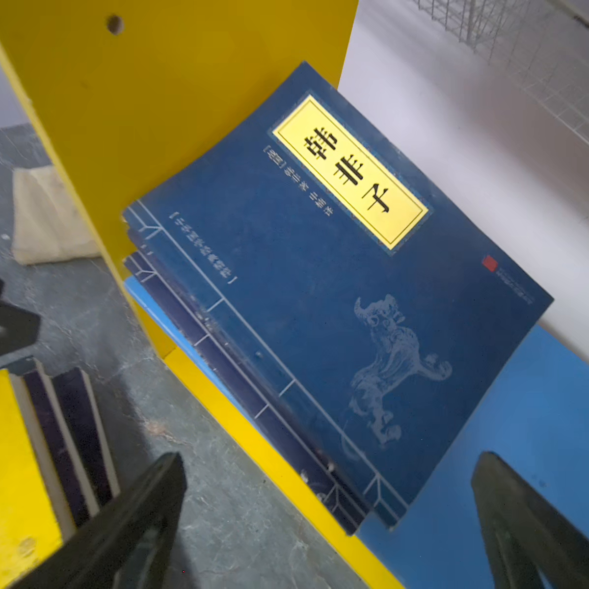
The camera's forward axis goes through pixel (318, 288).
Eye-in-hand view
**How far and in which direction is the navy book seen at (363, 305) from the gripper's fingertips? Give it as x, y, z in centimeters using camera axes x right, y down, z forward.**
1.9, -4.1, 6.5

